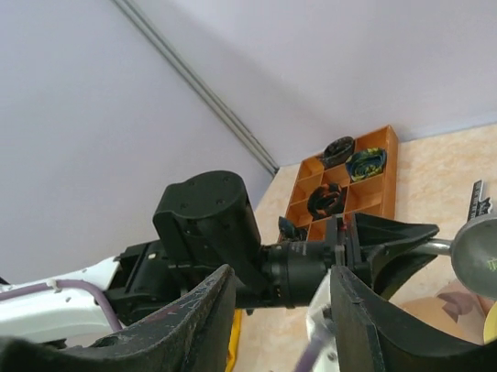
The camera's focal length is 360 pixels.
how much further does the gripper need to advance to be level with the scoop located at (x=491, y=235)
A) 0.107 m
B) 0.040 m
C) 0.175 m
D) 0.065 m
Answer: A)
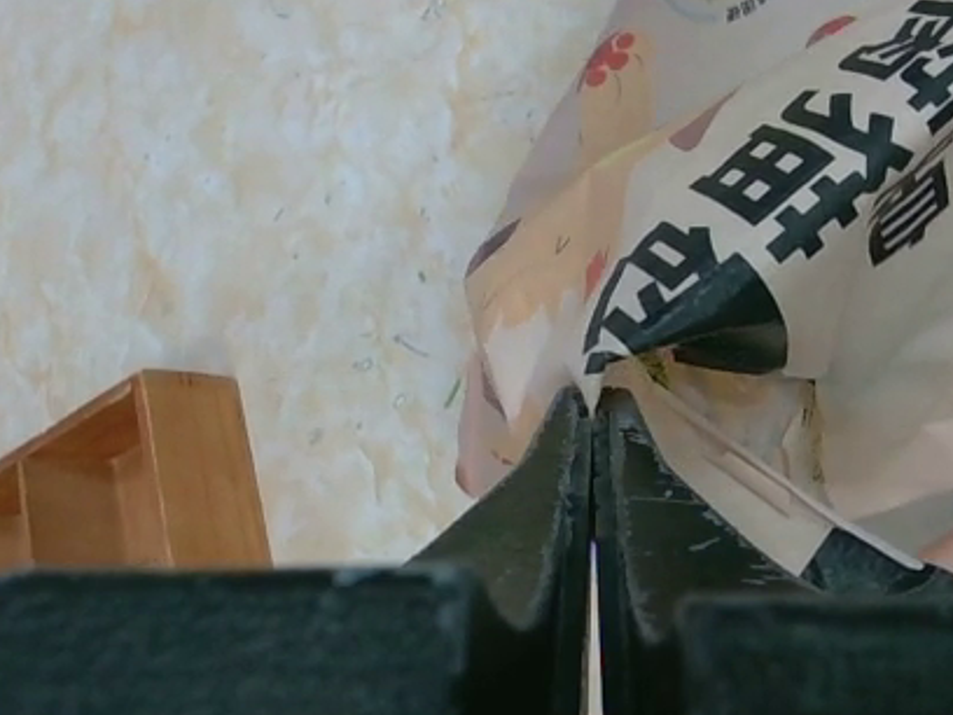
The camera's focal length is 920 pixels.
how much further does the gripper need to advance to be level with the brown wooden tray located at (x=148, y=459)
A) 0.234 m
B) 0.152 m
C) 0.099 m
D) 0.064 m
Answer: C)
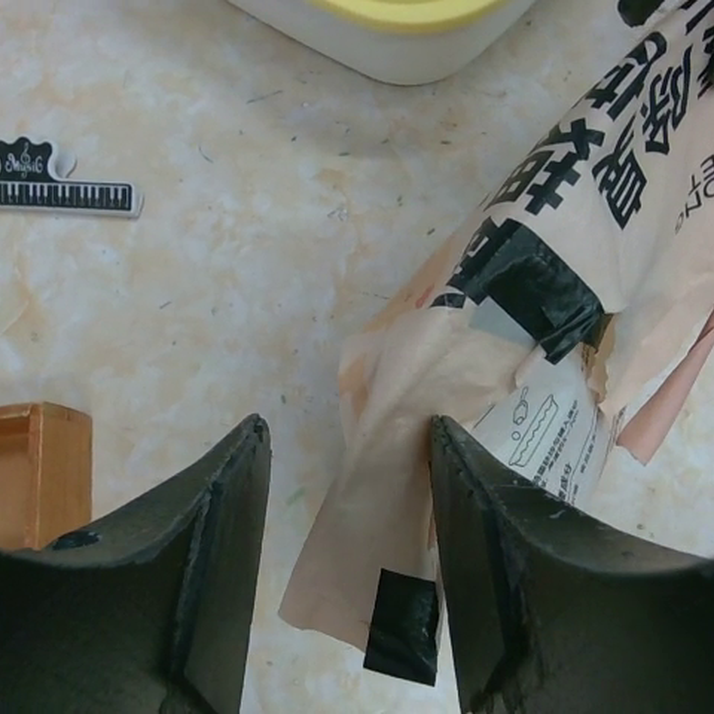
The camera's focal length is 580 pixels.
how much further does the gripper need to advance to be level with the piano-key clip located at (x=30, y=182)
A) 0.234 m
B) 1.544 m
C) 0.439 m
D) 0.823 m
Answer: A)
